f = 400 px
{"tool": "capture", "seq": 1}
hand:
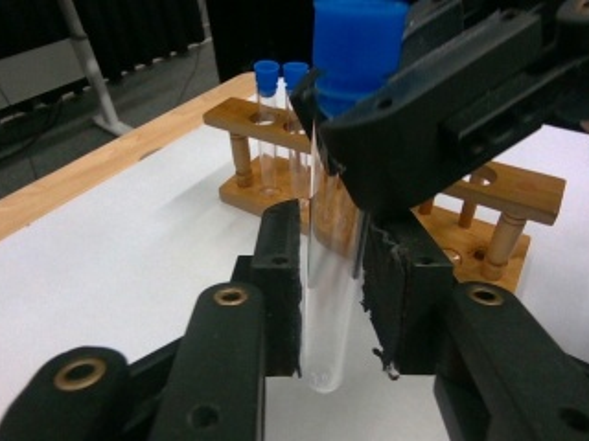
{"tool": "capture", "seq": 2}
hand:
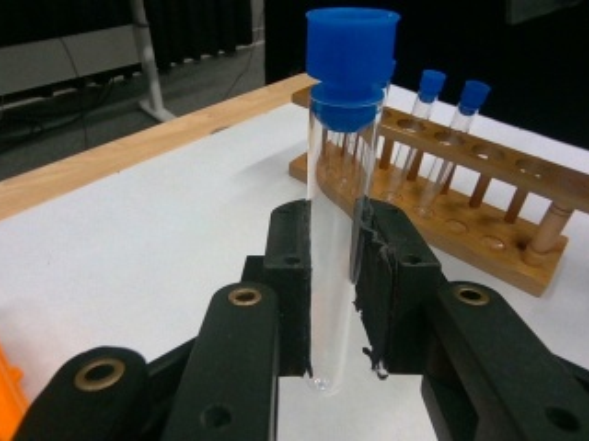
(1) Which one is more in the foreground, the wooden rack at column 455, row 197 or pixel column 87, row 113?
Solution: the wooden rack at column 455, row 197
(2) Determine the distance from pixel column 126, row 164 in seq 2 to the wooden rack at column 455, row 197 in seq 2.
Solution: about 344 millimeters
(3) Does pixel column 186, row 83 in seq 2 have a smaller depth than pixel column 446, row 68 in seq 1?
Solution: no
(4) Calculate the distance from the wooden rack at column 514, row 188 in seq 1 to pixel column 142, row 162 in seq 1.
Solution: about 342 millimeters
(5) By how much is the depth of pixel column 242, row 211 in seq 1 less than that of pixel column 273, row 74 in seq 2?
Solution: 1230 millimeters
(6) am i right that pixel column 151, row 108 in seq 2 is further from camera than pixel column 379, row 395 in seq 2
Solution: yes
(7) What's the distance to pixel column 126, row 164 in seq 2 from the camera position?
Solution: about 443 millimeters
